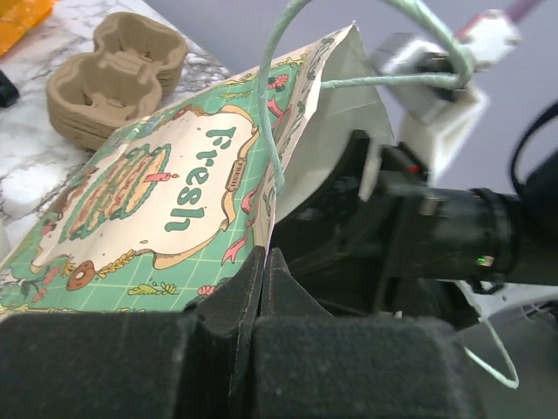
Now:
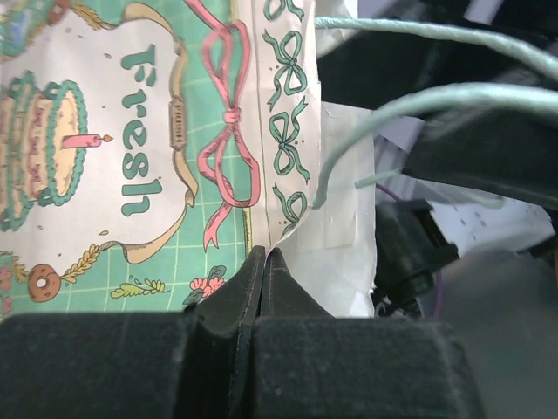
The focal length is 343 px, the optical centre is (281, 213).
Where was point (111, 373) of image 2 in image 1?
on the gripper
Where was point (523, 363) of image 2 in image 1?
out of view
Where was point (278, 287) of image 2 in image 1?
on the gripper
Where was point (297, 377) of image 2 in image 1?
on the gripper
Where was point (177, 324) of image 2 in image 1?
on the gripper
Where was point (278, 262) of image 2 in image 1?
on the gripper
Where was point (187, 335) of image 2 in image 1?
on the gripper
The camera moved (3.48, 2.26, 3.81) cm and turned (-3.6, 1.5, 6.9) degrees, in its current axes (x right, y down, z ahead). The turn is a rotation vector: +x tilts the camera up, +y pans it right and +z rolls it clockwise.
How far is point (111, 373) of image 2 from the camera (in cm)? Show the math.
Match in image 1: it moves with the camera, so can't triangulate
Depth by eye ~ 3.0 cm
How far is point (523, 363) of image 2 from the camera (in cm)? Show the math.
Match in image 1: out of view, so can't triangulate
Depth by eye ~ 44.7 cm
